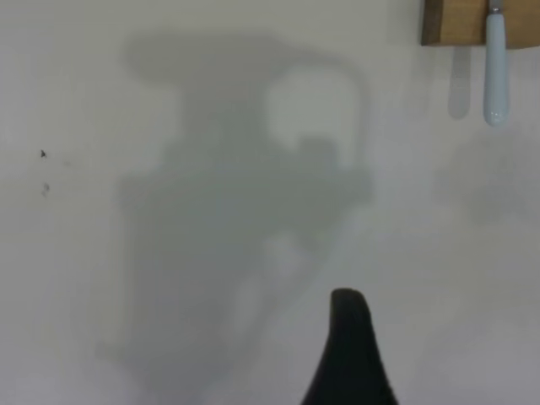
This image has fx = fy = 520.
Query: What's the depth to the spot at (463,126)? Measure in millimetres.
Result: about 339 mm
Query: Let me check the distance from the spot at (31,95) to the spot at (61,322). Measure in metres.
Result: about 0.149 m
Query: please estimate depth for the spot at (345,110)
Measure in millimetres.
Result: about 333 mm
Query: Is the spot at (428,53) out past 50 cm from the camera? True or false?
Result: false
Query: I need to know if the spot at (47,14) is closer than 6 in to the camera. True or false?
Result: false
